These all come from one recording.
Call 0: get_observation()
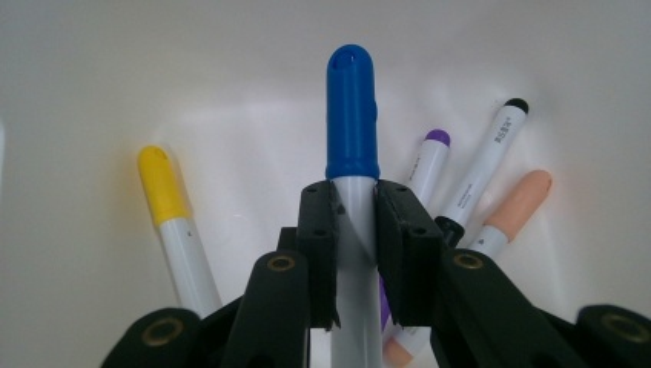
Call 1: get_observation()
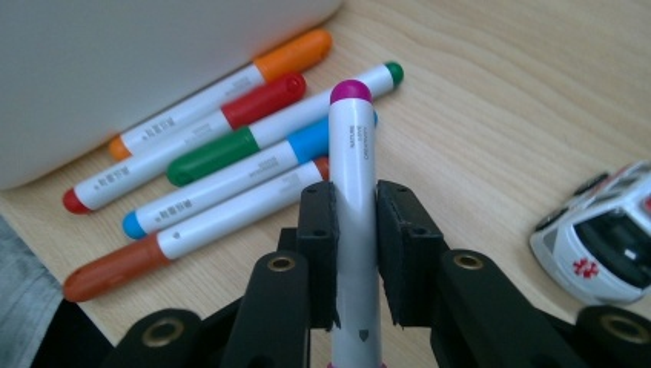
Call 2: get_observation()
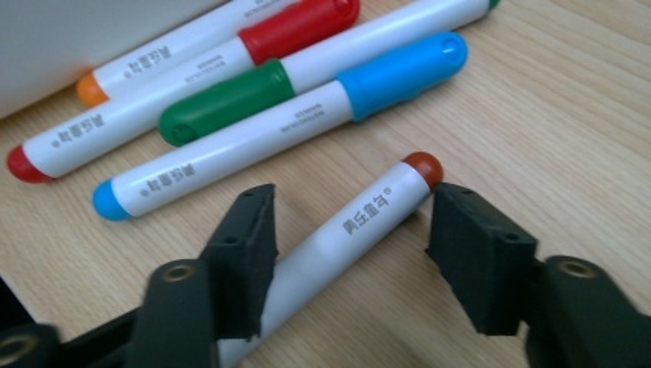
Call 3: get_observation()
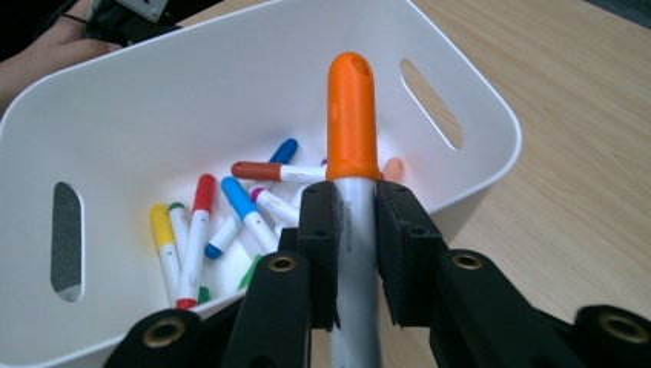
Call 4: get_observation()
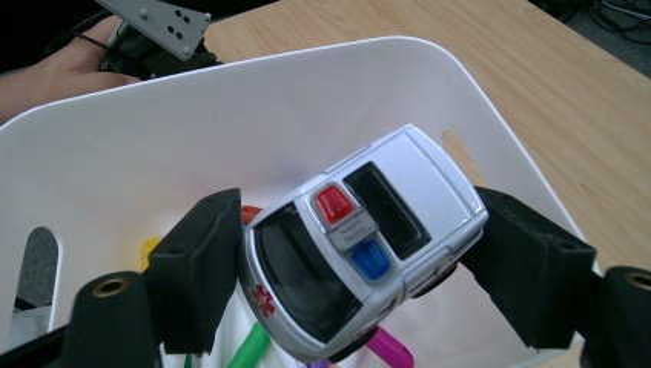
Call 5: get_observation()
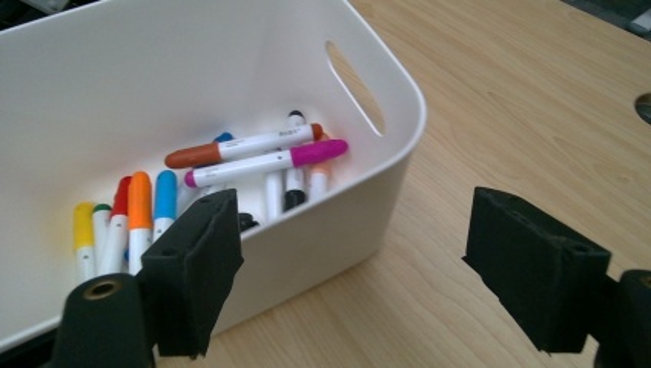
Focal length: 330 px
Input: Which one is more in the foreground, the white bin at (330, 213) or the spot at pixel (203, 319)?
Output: That would be the spot at pixel (203, 319).
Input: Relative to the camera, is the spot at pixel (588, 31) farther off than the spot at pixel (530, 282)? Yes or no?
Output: yes
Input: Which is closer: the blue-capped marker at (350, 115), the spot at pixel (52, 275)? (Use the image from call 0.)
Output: Should be the blue-capped marker at (350, 115).
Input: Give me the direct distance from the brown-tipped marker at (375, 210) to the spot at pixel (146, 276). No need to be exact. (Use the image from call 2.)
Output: They're about 3in apart.
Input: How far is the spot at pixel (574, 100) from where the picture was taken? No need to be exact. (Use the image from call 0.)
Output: Around 7in.
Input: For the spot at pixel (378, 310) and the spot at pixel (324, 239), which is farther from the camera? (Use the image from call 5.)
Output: Looks like the spot at pixel (378, 310).
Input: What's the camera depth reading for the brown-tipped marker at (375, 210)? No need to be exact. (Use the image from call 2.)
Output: I'd estimate 4in.
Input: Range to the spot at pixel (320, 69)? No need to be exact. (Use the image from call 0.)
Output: Depth: 7in.
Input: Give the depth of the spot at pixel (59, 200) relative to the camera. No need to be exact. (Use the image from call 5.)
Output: Somewhere near 11in.
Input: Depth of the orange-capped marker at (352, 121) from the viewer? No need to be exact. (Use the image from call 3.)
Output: It's 5in away.
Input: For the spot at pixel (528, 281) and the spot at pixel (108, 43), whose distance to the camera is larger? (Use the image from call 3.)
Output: the spot at pixel (108, 43)
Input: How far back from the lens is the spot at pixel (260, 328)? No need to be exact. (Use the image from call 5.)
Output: Depth: 9in.
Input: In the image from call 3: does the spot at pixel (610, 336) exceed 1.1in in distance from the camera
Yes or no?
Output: yes
